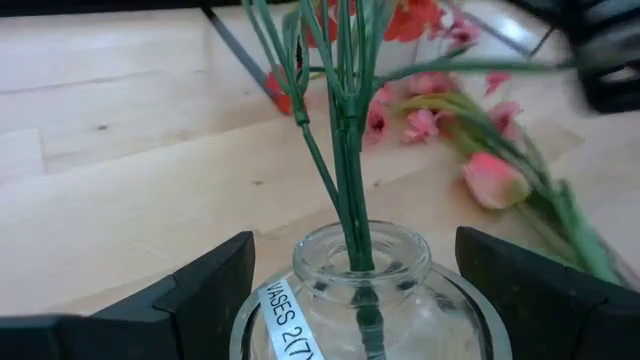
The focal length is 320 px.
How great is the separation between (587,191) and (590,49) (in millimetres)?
214

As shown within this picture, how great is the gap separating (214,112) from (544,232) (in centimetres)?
27.0

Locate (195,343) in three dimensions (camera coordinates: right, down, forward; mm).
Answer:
(-27, 33, 67)

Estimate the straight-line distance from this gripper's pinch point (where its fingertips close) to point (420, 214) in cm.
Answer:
13.3

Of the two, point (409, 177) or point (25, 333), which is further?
point (409, 177)

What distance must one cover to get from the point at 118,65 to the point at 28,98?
7.1 centimetres

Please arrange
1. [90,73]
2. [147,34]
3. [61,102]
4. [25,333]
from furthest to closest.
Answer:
[147,34], [90,73], [61,102], [25,333]

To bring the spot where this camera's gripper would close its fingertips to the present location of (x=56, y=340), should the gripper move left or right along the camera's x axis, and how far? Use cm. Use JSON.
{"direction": "left", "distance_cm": 4.1}

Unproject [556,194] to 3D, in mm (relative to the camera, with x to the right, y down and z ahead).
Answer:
(184, 9, 252)

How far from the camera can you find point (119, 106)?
24.4 cm

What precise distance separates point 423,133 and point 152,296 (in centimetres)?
25.8

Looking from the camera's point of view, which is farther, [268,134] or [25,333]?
[268,134]

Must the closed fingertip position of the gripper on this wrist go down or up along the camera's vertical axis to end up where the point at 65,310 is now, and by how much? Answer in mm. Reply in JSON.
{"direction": "down", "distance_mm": 40}

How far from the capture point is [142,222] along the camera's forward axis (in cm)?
18.7

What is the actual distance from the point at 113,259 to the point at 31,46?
23.2 cm

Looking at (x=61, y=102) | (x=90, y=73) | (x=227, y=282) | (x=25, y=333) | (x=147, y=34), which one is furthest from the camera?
(x=147, y=34)

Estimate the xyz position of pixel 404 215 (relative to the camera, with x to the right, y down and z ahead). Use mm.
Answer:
(57, 22, 226)

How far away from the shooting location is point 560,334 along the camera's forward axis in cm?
6.4

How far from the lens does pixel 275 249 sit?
0.628 ft

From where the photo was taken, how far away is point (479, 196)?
0.241 metres

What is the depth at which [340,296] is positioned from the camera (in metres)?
0.077

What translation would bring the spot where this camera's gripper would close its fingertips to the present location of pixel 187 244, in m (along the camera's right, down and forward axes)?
(-0.087, 0.016, 0.073)

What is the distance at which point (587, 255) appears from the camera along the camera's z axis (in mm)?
221

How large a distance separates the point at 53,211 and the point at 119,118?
0.279 ft

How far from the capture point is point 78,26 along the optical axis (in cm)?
30.4

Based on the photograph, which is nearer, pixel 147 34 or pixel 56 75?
pixel 56 75

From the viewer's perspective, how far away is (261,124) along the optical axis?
10.27 inches
